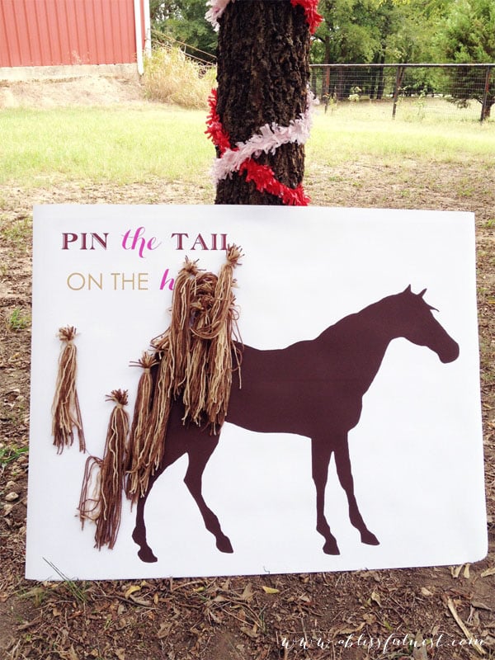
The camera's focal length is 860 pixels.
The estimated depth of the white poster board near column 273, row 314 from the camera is 187.9 centimeters.
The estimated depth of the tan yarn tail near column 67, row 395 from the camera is 183.8 centimeters.
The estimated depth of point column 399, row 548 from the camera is 190.4 centimeters.
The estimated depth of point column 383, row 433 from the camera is 190.6 centimeters.
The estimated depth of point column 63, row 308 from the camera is 184.8 centimeters.
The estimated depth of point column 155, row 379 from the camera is 186.8 centimeters.
